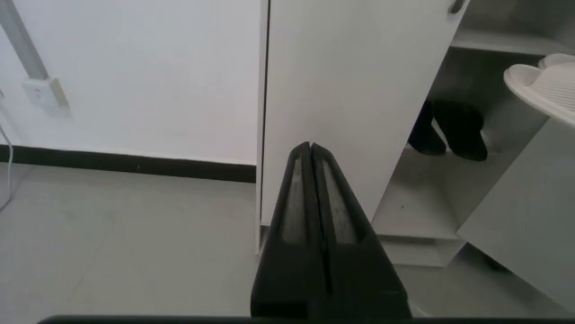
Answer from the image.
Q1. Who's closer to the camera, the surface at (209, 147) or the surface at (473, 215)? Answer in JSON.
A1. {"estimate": "surface at (473, 215)"}

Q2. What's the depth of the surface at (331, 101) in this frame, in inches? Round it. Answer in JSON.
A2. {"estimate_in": 17}

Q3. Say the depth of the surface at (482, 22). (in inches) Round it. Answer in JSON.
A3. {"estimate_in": 21}

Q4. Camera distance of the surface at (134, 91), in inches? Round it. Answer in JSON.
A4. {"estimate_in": 29}

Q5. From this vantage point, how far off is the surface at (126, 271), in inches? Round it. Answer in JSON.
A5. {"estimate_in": 27}

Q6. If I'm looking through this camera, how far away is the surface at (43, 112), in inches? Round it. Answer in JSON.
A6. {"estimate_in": 31}

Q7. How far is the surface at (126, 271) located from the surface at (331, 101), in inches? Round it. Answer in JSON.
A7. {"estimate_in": 24}

